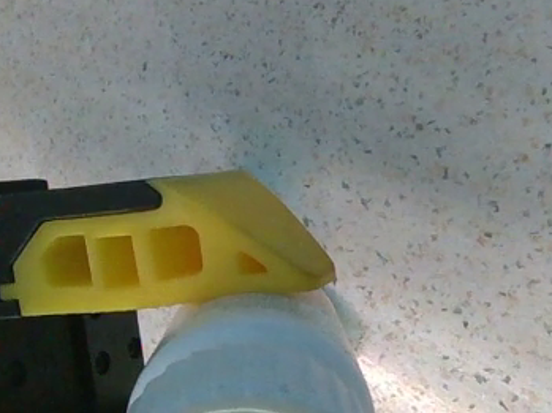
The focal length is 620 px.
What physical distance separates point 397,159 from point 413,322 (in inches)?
2.58

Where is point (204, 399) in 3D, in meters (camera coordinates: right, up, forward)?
(-0.009, -0.024, 0.075)

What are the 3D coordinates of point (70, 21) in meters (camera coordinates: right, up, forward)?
(-0.130, 0.117, 0.388)

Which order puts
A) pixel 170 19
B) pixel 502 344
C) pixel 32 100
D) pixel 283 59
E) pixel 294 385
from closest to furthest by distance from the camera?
pixel 294 385 → pixel 502 344 → pixel 283 59 → pixel 170 19 → pixel 32 100

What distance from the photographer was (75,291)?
12.4 centimetres

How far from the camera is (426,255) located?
24.5cm

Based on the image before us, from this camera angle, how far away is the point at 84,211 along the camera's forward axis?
0.12 metres

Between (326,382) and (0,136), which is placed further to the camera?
(0,136)

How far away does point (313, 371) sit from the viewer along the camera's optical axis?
0.275 feet

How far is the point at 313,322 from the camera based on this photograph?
10.4cm

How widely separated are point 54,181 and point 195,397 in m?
0.37

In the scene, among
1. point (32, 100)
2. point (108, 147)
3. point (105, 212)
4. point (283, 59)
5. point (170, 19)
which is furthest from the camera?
point (32, 100)

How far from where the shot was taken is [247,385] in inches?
3.01

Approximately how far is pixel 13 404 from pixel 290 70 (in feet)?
0.61

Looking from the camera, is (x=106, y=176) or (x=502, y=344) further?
(x=106, y=176)

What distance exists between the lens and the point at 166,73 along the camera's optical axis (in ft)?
1.09

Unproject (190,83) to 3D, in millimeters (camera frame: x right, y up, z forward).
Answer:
(-45, 64, 322)

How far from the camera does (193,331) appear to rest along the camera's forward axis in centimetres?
9.6

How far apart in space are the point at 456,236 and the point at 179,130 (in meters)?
0.16

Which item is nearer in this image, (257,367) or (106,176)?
(257,367)

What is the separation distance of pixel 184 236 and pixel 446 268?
0.468 feet

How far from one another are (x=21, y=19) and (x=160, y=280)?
37.0 centimetres

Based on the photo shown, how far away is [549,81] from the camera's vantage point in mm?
213
